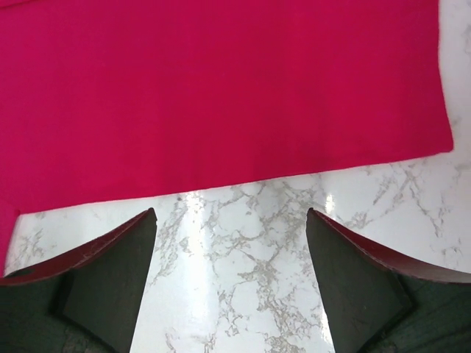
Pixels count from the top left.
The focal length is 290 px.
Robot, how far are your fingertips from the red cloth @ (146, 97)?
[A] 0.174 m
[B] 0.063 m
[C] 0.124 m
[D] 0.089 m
A
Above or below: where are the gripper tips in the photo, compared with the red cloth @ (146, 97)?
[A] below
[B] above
A
